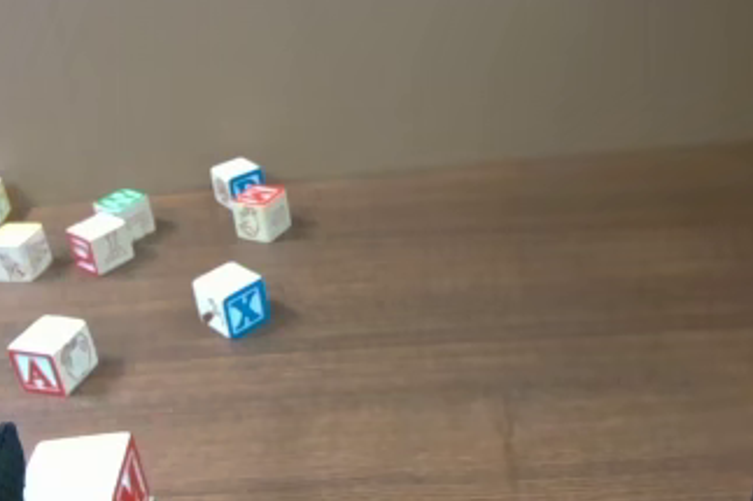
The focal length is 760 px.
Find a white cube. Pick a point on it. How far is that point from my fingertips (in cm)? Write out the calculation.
Where the fingertips would meet: pixel (387, 474), depth: about 9.5 cm
White cube: pixel (234, 301), depth: about 43.8 cm
Forward = object depth - fingertip depth = 43.8 - 9.5 = 34.3 cm
Right of the fingertips: about -8.9 cm
Down from the fingertips: about 2.6 cm
Total distance = sqrt(forward^2 + right^2 + down^2) = sqrt(34.3^2 + (-8.9)^2 + 2.6^2) = 35.5 cm
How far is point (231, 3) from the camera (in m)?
0.58
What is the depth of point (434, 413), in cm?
37.3
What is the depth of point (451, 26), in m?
0.59
